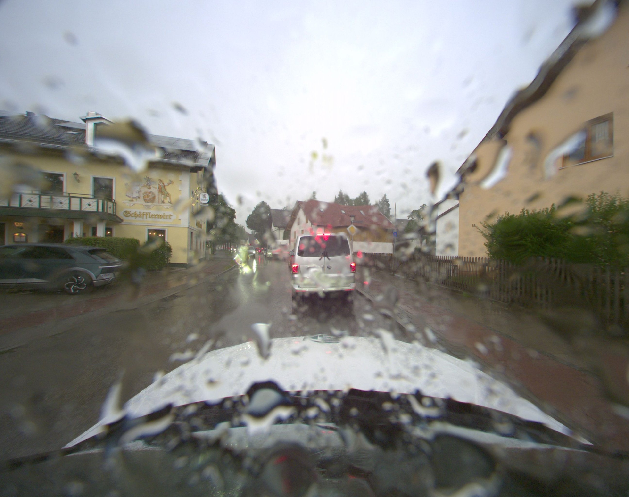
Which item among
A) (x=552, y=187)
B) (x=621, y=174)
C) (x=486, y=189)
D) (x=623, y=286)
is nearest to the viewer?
(x=623, y=286)

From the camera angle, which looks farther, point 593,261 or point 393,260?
point 393,260

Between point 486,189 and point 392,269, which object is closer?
point 486,189

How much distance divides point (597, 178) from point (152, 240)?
18.7m

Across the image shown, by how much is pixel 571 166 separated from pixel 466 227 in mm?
3887

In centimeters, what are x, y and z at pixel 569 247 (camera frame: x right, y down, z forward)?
(454, 1, 427)

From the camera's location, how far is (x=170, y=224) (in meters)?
15.4

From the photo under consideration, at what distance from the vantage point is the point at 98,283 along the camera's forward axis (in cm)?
803

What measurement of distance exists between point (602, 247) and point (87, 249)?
43.1ft

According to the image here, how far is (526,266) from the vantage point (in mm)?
4932

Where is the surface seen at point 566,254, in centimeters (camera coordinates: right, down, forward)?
(450, 13, 428)

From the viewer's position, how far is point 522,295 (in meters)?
4.99

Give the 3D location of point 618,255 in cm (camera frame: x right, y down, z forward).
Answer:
(462, 12, 363)

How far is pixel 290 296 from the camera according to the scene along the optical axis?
6233 millimetres

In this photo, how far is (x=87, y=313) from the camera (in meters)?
5.82

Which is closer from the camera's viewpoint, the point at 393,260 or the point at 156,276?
the point at 393,260

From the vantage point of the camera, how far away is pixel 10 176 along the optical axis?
12766mm

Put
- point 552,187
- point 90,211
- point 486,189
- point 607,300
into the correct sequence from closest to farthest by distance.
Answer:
point 607,300, point 552,187, point 486,189, point 90,211

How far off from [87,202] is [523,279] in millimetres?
18983

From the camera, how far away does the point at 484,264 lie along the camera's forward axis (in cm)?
606

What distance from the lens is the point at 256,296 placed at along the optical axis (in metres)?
7.44

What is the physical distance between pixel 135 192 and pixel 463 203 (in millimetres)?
18596

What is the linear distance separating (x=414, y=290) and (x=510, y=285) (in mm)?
2416
